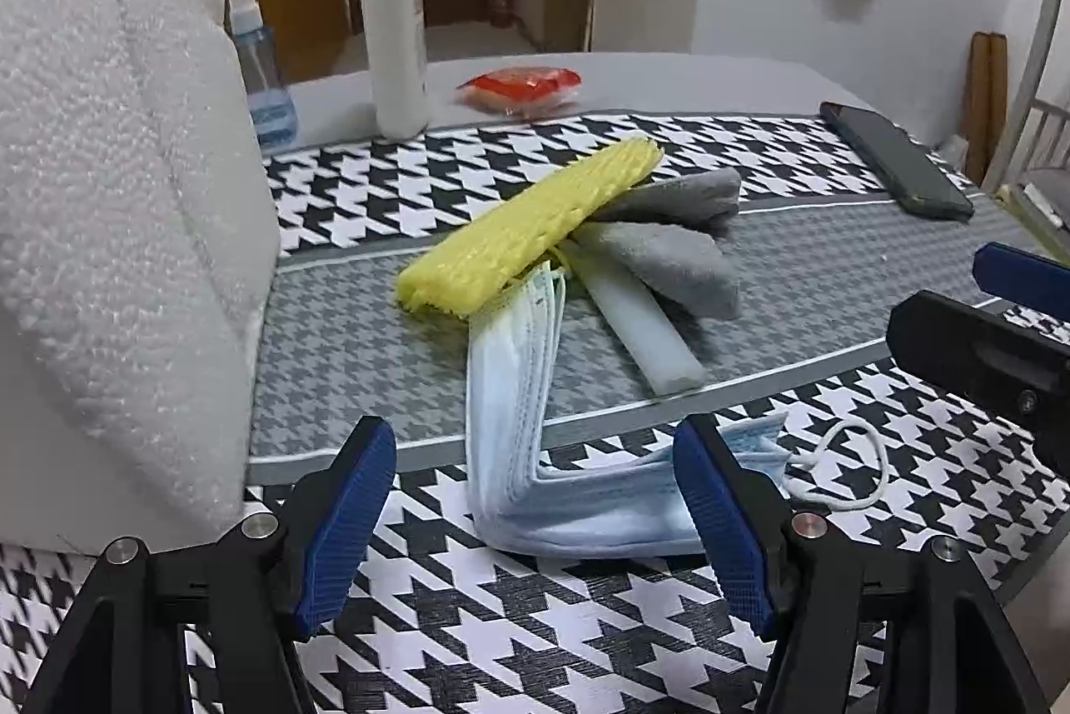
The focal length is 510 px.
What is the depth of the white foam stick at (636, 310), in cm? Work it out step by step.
True size: about 2.1 cm
Edges: (611, 328), (654, 298)
Apparent size = sqrt((654 - 611)^2 + (328 - 298)^2) = 52 px
Depth = focal length * true size / apparent size = 510 * 2.1 / 52 = 20.6 cm
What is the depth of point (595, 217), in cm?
20.7
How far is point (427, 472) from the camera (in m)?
0.154
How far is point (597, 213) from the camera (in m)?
0.205
